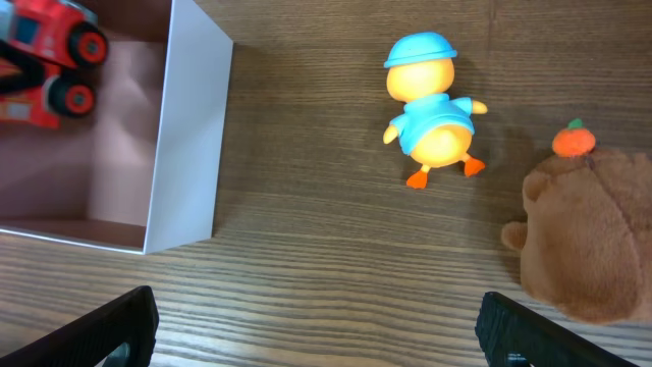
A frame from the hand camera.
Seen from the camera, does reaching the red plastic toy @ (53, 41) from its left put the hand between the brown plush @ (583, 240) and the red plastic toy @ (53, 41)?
No

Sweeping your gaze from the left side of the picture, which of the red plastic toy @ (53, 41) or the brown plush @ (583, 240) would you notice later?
The brown plush

